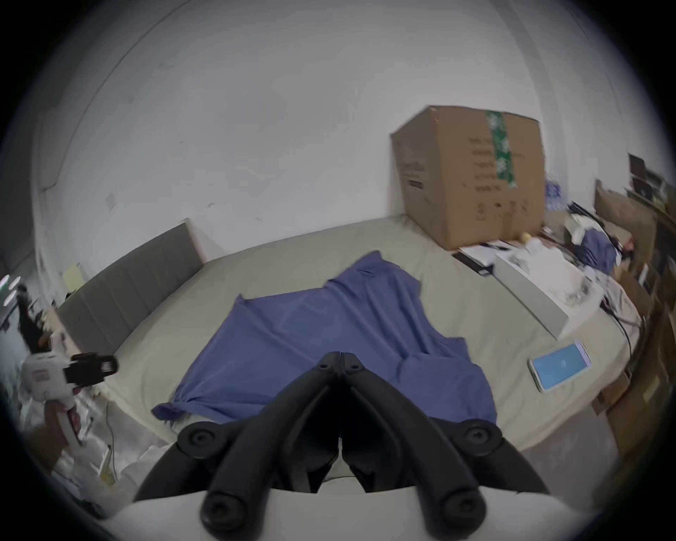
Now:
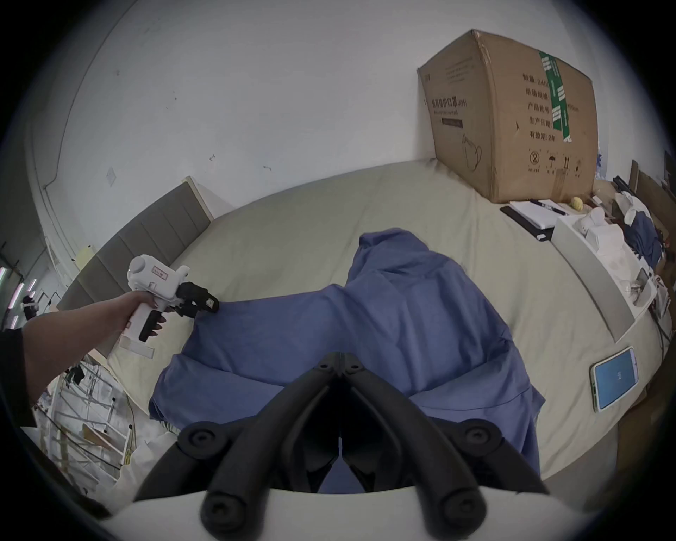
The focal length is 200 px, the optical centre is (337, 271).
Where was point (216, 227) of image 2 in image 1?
[210, 269]
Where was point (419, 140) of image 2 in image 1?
[391, 199]
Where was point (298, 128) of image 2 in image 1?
[289, 186]
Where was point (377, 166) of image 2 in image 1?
[355, 222]
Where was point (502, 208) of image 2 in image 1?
[454, 254]
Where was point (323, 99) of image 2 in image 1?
[311, 162]
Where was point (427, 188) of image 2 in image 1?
[393, 242]
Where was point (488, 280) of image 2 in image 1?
[433, 307]
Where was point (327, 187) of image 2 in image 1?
[312, 241]
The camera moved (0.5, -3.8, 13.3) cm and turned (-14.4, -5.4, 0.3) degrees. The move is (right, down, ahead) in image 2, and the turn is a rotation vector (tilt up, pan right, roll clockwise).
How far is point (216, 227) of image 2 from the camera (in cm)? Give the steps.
Same point in image 1: (210, 269)
Lens distortion: too large to triangulate
Depth ≈ 105.0 cm
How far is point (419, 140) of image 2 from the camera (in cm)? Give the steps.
Same point in image 1: (391, 199)
Lens distortion: too large to triangulate
Depth ≈ 84.5 cm
